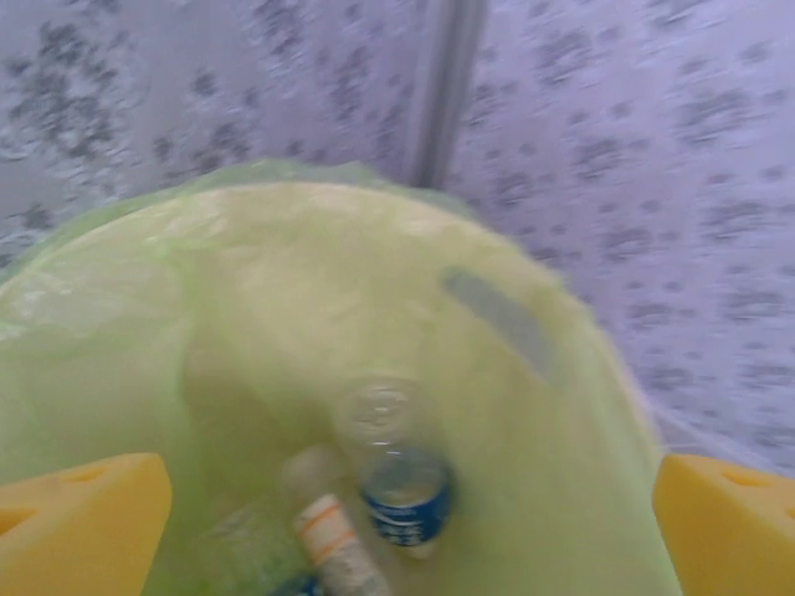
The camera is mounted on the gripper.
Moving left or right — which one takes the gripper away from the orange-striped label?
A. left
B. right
B
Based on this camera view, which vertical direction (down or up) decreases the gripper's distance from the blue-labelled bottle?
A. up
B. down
B
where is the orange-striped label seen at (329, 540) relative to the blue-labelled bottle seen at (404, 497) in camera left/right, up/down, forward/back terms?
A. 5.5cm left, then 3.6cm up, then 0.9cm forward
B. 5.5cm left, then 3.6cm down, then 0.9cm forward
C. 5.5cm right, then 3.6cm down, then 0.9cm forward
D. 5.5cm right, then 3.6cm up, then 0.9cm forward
B
